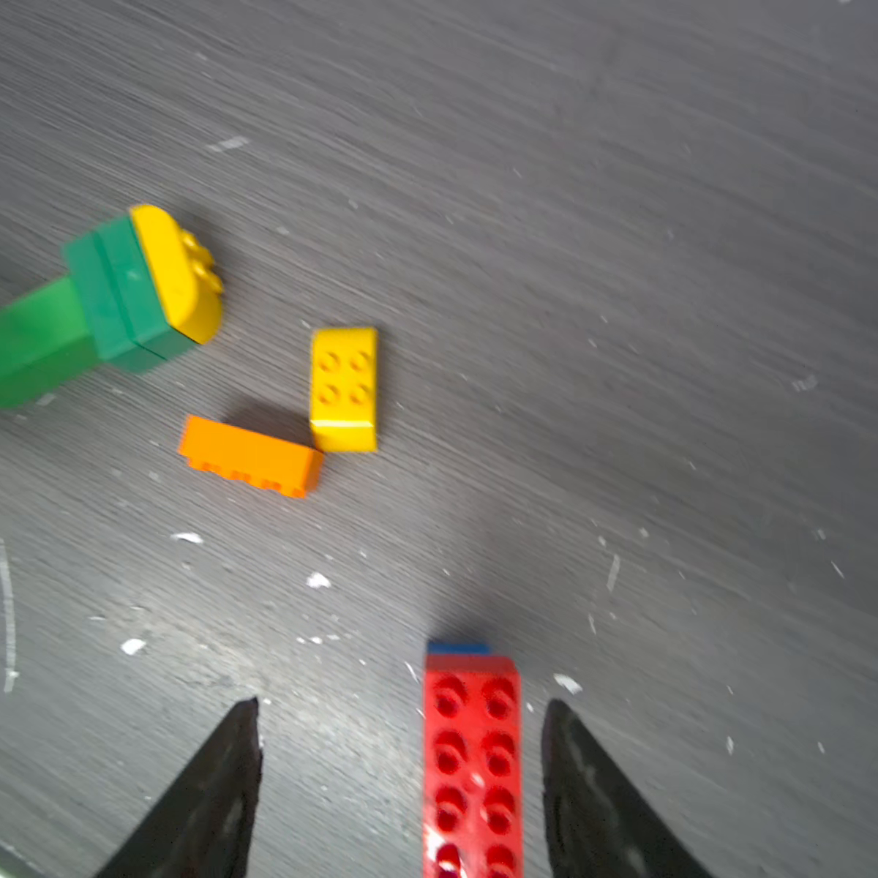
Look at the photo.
> how far till the fingertips are even with the red top brick at pixel x=471, y=759
Use centimetres. Tell me briefly.
Something like 4.0 centimeters.
> Is the red top brick at pixel x=471, y=759 higher or lower than the gripper's aim point in the wrist camera, and by what distance, in centimetres? Answer in a sentence.
Jog 7.3 centimeters down.
> sideways move needed to align with the red top brick at pixel x=471, y=759, in centimetres? Tell me briefly.
Best guess: 2.0 centimeters right.
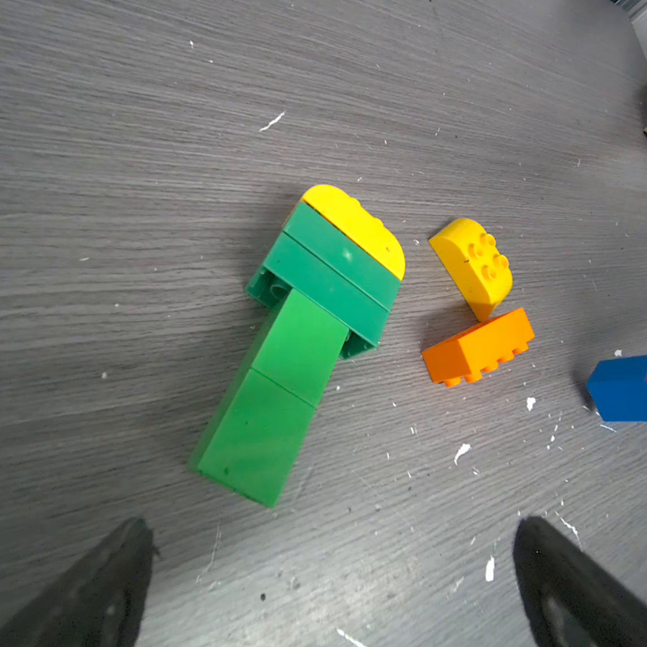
> how far till the fingertips are even with the loose rounded yellow brick at pixel x=472, y=268
Use centimetres. Tell me briefly.
Something like 16.7 centimeters.
> Is the loose rounded yellow brick at pixel x=472, y=268 higher or lower than the gripper's aim point in the wrist camera, and by what distance, in centimetres? Answer in a sentence.
Jog 1.1 centimeters up.
> sideways move needed to align with the loose rounded yellow brick at pixel x=472, y=268, in centimetres? Tell me briefly.
Best guess: 9.2 centimeters right.
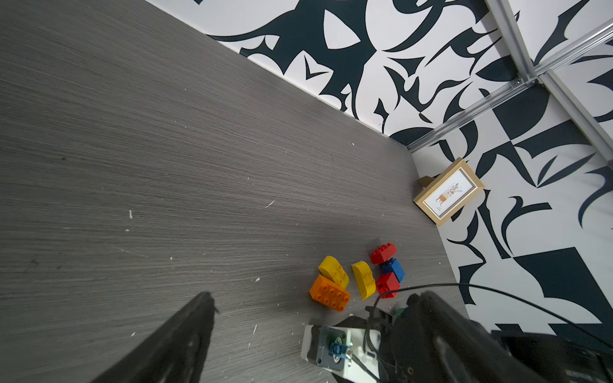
> how far till the fingertips are even with the blue brick at pixel x=395, y=269
Use centimetres. Tell me briefly.
Something like 27.9 centimeters.
> sideways move needed to align with the blue brick at pixel x=395, y=269, in centimetres? Tell me briefly.
Best guess: 18.4 centimeters right.
